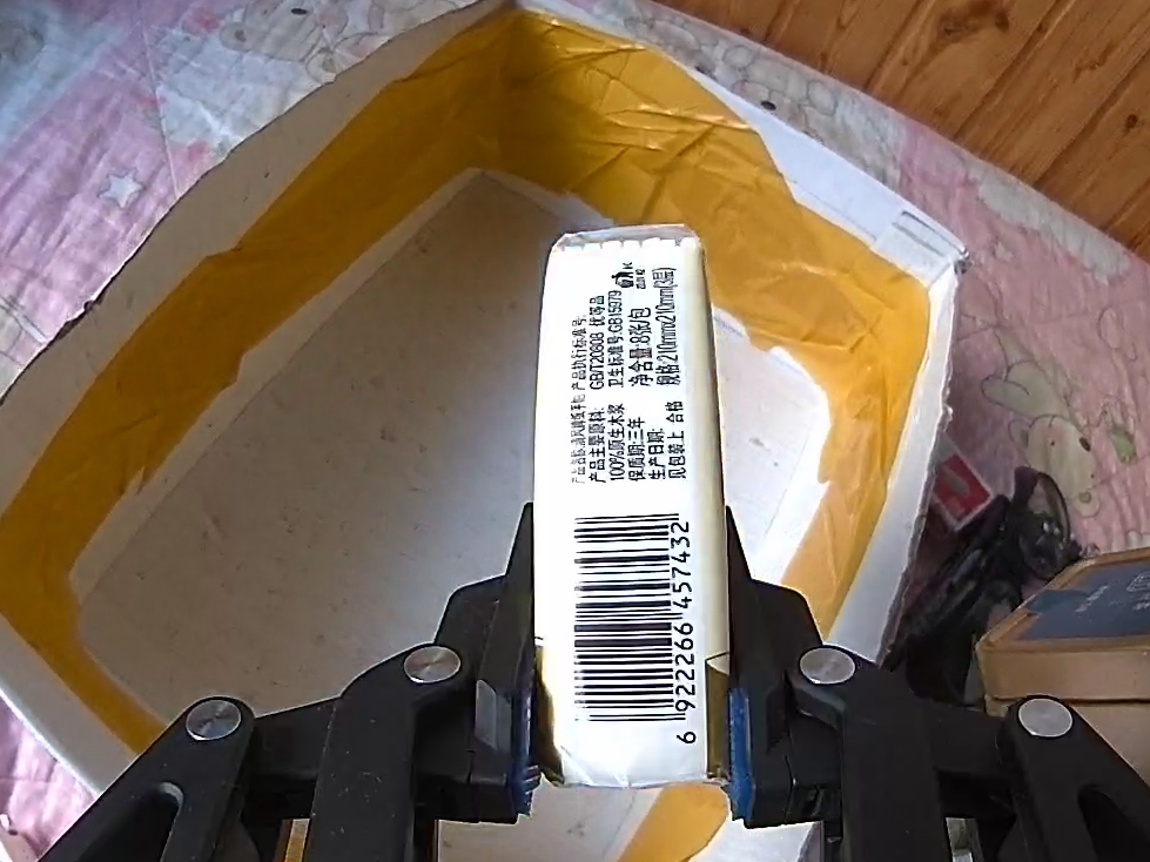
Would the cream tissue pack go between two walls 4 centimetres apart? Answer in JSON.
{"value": true}
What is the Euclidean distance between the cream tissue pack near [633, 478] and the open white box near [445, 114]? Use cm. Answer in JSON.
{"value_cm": 25.7}
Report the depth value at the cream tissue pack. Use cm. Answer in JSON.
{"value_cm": 8.9}
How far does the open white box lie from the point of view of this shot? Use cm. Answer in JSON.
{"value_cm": 30.4}
